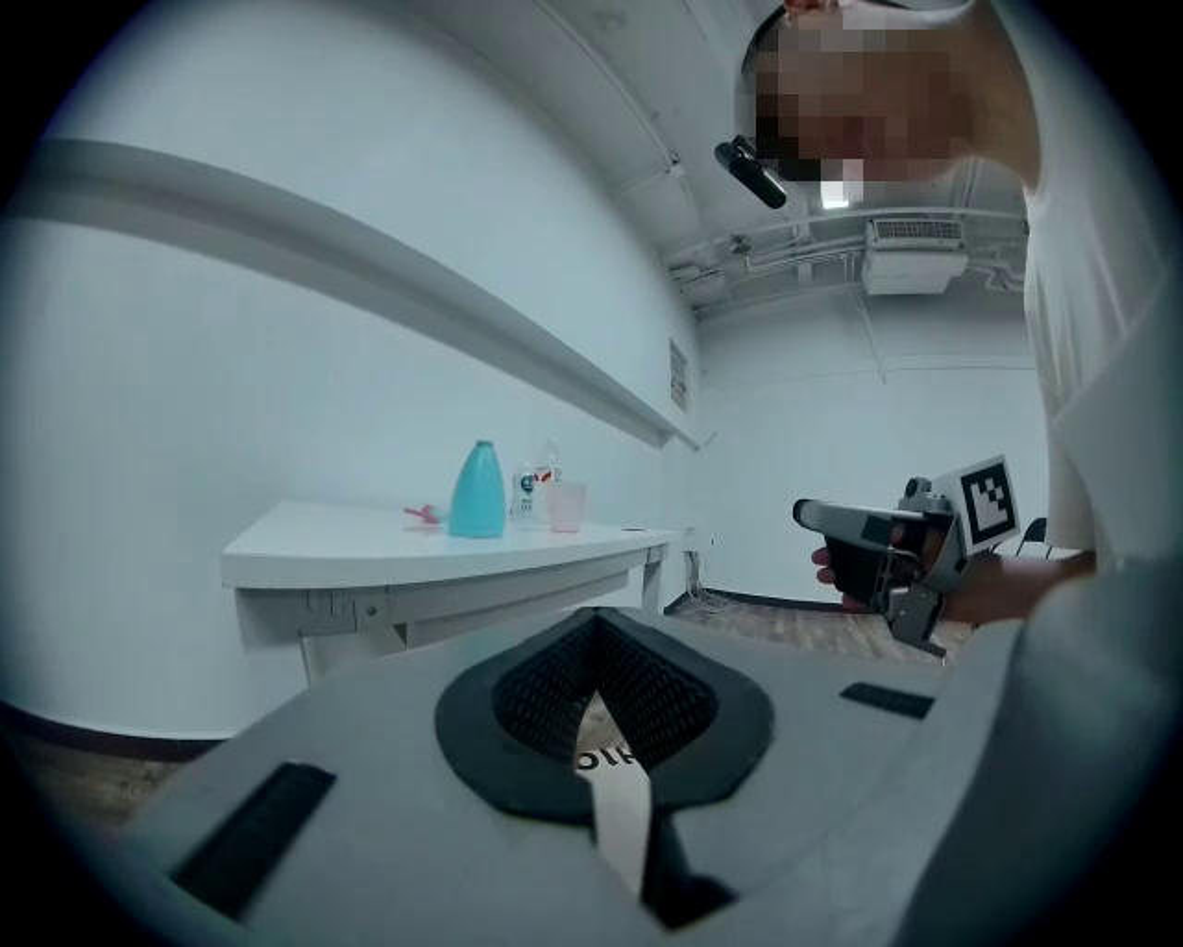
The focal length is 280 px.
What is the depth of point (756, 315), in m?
2.559
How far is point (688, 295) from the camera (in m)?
2.587
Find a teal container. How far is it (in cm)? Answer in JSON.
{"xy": [477, 491], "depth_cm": 37.5}
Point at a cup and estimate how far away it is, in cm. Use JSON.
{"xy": [568, 509], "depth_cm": 53.4}
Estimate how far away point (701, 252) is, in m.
2.031
